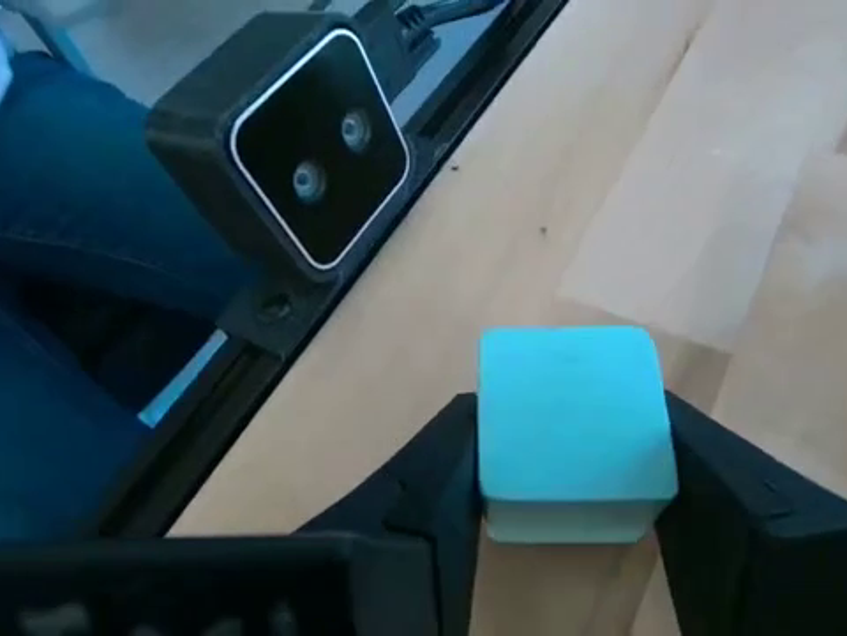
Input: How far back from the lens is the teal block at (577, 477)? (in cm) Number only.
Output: 8.6
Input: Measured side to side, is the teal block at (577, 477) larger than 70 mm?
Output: No.
